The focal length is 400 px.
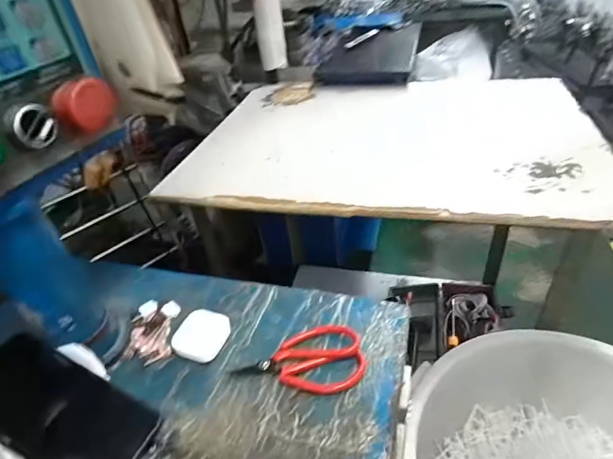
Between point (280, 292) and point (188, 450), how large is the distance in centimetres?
18.3

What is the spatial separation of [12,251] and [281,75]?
3.454ft

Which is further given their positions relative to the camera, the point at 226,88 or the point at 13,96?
the point at 226,88

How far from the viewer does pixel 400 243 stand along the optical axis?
1.732 m

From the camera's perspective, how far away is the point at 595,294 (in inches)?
62.28

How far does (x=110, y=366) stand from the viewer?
0.396m

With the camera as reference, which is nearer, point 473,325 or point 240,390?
point 240,390

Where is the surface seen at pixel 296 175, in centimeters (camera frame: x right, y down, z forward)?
(-2.1, -11.0, 82.1)

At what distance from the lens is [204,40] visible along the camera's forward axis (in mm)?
2462

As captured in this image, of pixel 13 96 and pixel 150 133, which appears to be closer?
pixel 13 96

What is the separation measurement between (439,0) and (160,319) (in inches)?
82.72

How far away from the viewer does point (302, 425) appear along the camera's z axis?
0.336 meters

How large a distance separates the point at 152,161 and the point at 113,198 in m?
0.318

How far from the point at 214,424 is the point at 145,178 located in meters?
1.280

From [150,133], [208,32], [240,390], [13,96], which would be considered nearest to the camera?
[13,96]

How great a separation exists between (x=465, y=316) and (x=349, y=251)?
477 millimetres

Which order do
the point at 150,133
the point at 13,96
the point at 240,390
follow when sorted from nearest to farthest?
1. the point at 13,96
2. the point at 240,390
3. the point at 150,133

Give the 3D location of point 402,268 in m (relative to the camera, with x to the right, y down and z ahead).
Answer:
(0.416, 0.170, 1.736)

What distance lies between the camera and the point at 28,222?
321 mm

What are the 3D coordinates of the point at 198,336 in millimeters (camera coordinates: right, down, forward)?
(-109, 108, 406)

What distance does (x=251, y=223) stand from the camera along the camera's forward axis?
5.427 ft

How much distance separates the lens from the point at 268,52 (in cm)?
116.0

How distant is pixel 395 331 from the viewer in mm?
401
